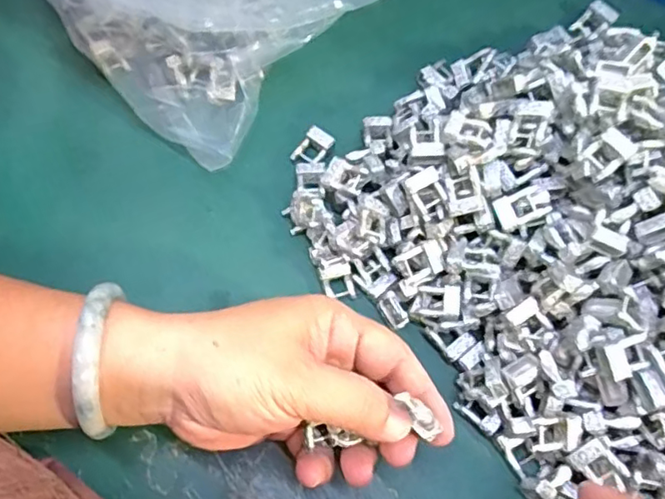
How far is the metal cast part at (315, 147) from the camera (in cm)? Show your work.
Endpoints: (320, 128), (294, 163)
Real span ~ 2.5 cm
Apparent span = sqrt((320 - 294)**2 + (163 - 128)**2) = 44 px
Focal length ~ 590 px
Depth = focal length * real span / apparent span = 590 * 2.5 / 44 = 33.5 cm
